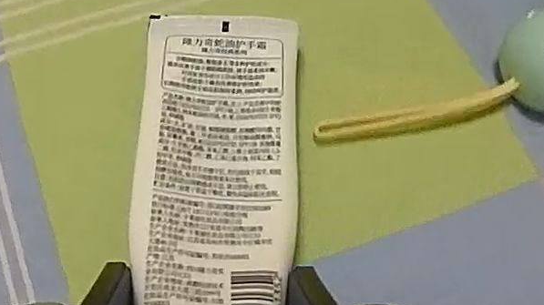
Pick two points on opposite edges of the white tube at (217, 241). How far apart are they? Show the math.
Real size ≈ 3.9 cm
Endpoints: (130, 237), (293, 245)
Apparent size = √((293 - 130)² + (245 - 237)²) = 163 px
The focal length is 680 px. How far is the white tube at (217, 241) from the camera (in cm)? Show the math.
Distance from the camera = focal length · real size / apparent size = 680 · 3.9 / 163 = 16.3 cm
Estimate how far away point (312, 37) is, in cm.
22.7
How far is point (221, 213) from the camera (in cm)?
16.3
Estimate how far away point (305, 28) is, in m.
0.229
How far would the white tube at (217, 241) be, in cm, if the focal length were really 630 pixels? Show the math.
Distance from the camera = focal length · real size / apparent size = 630 · 3.9 / 163 = 15.1 cm
